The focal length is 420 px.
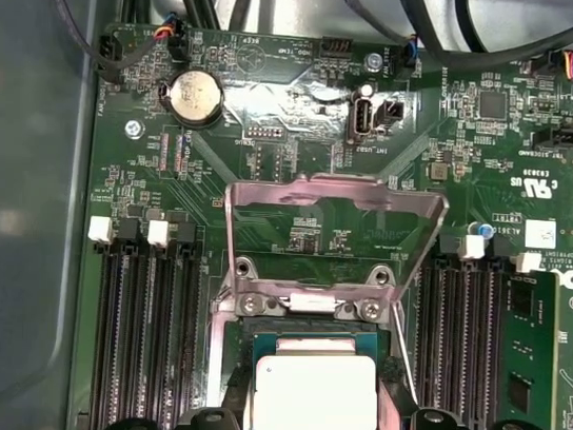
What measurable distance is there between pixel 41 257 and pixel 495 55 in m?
0.19

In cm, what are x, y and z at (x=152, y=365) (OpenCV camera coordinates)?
(-5.2, 5.8, 16.1)

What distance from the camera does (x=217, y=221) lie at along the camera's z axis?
16.6 centimetres

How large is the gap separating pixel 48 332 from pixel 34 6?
10.8 centimetres

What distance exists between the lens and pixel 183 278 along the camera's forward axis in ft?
0.53

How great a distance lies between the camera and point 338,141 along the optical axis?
0.558 ft

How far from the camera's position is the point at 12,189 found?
0.12 meters

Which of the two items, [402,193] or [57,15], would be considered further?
[402,193]

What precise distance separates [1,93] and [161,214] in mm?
68

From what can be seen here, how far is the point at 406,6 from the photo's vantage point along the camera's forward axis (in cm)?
13.2

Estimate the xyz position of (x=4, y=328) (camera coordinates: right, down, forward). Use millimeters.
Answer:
(-83, 33, 123)

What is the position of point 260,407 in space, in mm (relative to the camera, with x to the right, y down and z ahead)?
(-9, 67, 146)

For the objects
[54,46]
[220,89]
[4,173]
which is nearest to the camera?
[4,173]

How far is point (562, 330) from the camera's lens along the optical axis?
0.17 m

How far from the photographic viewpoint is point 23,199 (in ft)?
0.42

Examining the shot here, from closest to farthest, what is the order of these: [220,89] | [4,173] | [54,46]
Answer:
1. [4,173]
2. [54,46]
3. [220,89]

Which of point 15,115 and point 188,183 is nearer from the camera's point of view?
point 15,115

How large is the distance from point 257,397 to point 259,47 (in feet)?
0.44

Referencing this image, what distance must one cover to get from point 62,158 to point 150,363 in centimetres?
8.3

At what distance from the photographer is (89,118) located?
0.538 feet

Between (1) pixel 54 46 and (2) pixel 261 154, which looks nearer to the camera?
(1) pixel 54 46

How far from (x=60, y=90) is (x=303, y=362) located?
127mm

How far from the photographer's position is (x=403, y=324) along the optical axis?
0.17m
